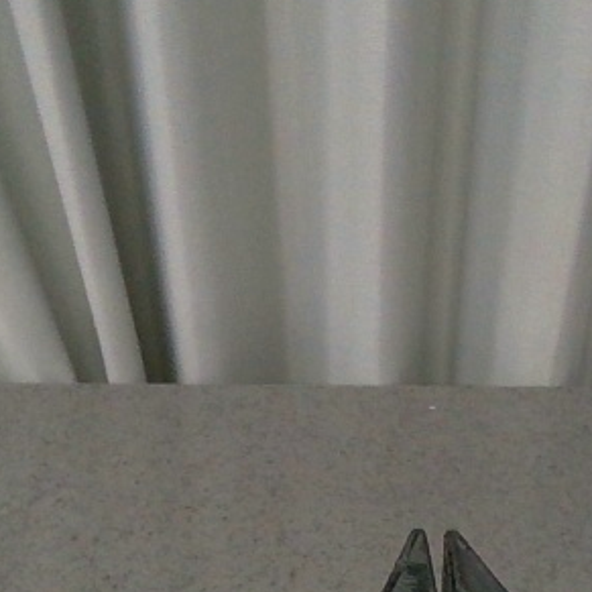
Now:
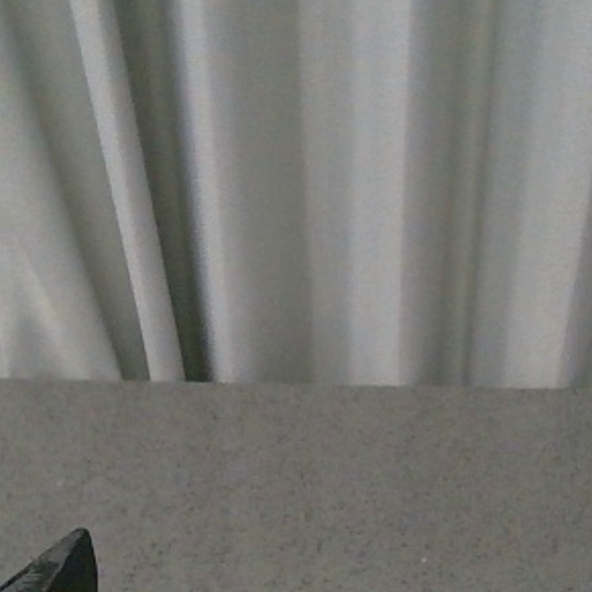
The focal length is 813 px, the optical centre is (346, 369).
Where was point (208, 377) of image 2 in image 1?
[171, 378]
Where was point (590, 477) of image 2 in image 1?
[590, 489]
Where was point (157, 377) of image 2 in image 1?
[115, 379]
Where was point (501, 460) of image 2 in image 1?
[492, 471]
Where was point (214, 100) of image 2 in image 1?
[168, 73]
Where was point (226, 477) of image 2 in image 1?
[190, 495]
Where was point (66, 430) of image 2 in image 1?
[12, 442]
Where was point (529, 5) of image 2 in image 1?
out of view
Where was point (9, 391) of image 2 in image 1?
out of view
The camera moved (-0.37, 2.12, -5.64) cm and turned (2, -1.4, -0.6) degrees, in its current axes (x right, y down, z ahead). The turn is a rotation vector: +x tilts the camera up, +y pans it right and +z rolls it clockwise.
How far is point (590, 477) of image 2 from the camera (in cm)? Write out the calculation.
Match in image 1: (590, 489)
Lens distortion: small
With the camera's turn undone = (590, 489) rotated by (-2, 1.4, 0.6) degrees = (612, 522)
Disparity in y = 522 - 477 = 45 px
Pixels from centre = 522 - 369 = 153 px
Depth = (focal length × move down - pixels from centre × move ahead) / disparity = (813 × 2.12 - 153 × (-5.64)) / 45 = (1723.56 - (-862.92)) / 45 = 2586.48 / 45 = 57.5 cm
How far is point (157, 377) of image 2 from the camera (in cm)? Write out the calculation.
Match in image 1: (115, 379)
Lens distortion: small
With the camera's turn undone = (115, 379) rotated by (-2, 1.4, 0.6) degrees = (136, 405)
Disparity in y = 405 - 377 = 28 px
Pixels from centre = 405 - 369 = 36 px
Depth = (focal length × move down - pixels from centre × move ahead) / disparity = (813 × 2.12 - 36 × (-5.64)) / 28 = (1723.56 - (-203.04)) / 28 = 1926.6 / 28 = 68.8 cm
